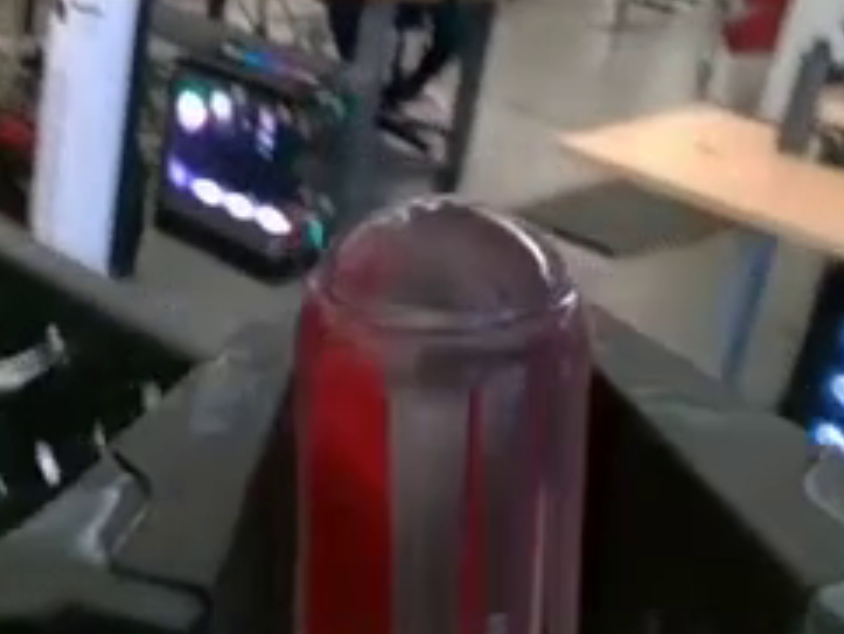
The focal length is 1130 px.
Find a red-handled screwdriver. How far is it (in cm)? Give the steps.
Position in the image: (436, 422)
Opposite edges: (295, 502), (583, 502)
Size in pixels = 583 - 295 = 288 px
Actual size ≈ 2.2 cm
Distance from the camera = focal length * actual size / size in pixels = 1130 * 2.2 / 288 = 8.6 cm
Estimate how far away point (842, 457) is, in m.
0.072
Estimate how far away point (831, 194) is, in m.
2.189
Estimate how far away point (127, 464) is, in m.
0.073
